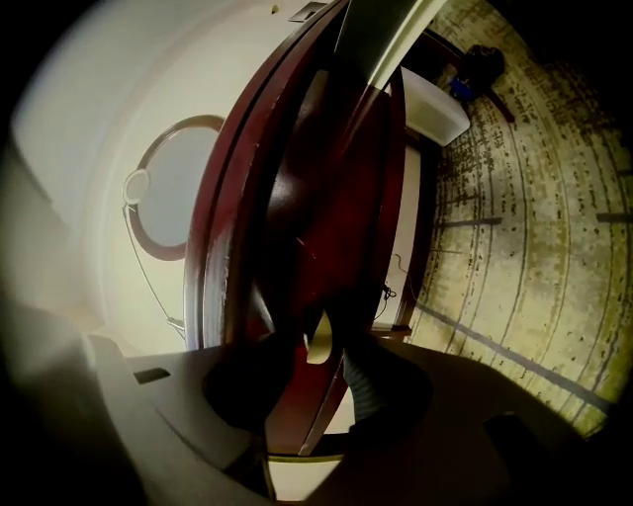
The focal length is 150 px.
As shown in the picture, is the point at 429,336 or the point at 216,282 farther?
the point at 429,336

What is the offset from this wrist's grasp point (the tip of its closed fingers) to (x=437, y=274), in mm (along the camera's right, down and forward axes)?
(615, 31, 508)

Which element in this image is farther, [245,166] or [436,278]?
[436,278]

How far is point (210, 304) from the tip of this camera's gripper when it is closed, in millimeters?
69

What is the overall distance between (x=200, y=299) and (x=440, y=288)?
0.847 m

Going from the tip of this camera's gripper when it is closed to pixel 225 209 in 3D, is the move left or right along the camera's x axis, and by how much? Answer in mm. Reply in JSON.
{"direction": "left", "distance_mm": 47}

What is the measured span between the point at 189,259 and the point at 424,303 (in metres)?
0.892

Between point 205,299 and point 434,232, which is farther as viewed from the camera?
point 434,232

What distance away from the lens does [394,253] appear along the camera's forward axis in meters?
0.695

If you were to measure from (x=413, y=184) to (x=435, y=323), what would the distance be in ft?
2.377

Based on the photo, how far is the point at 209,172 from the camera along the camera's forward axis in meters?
0.077

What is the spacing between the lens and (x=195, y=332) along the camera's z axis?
0.269 feet

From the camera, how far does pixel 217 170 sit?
0.077 meters

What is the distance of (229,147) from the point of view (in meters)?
0.076

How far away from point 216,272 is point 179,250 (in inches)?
30.32

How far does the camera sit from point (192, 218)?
0.258 ft

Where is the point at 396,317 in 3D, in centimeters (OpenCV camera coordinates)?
(44.0, 32.7, 71.7)

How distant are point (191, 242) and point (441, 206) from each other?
39.10 inches

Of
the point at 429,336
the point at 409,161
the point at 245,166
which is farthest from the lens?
the point at 409,161

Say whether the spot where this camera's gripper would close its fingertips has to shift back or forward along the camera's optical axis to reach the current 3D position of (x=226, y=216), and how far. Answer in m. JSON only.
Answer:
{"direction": "back", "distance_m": 0.026}

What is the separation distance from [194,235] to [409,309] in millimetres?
924

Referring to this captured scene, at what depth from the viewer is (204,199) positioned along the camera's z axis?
0.256 ft

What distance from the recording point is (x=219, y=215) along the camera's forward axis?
0.264 ft

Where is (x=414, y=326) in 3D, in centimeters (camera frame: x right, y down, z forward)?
(53.4, 37.0, 66.6)

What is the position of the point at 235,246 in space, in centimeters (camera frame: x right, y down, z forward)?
(-4.7, -0.6, 8.4)

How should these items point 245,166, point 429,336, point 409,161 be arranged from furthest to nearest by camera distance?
point 409,161 → point 429,336 → point 245,166

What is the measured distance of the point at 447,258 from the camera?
57.5cm
